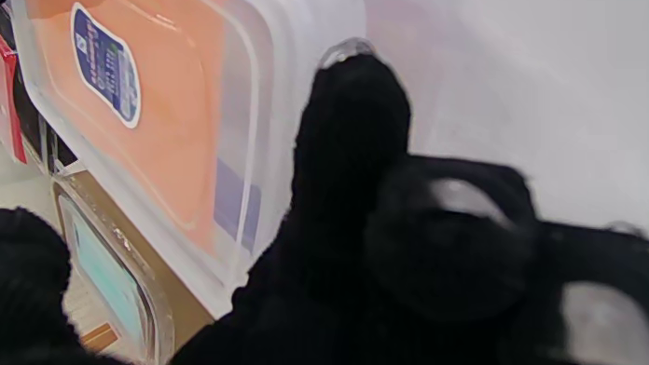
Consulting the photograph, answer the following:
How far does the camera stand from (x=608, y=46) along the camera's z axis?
0.484 feet

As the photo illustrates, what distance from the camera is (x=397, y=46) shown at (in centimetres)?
19.3

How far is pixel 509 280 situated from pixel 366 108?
0.144 ft

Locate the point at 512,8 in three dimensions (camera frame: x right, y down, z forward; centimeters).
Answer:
(5.7, -5.3, 16.1)

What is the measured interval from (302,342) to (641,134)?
0.380ft

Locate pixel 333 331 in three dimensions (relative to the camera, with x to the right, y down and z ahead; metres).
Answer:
(0.002, 0.029, 0.100)

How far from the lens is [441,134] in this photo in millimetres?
194

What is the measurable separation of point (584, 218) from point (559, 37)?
2.29 inches

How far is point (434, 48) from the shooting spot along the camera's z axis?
183 mm

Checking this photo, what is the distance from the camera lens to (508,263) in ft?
0.302

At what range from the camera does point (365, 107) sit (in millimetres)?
109

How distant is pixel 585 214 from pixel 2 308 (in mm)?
165

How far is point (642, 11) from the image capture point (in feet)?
0.456

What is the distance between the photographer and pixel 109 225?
1.213 feet

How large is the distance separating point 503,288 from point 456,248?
0.036ft

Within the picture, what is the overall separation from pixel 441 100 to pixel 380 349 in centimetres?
11.5

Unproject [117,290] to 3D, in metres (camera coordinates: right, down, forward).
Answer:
(-0.162, 0.085, 0.387)

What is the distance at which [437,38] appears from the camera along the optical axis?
181 mm
